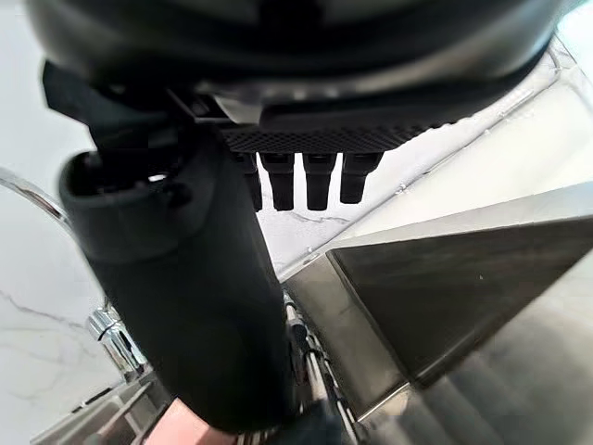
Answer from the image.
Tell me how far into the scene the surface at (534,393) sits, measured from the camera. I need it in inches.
Around 2.5 in.
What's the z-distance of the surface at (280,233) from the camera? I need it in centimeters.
52.1 cm, roughly.
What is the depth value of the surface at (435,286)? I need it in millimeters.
Somewhere near 166 mm.
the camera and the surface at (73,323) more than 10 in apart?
Yes.
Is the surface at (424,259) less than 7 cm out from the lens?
No.
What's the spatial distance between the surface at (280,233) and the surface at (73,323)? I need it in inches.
Close to 15.1 in.
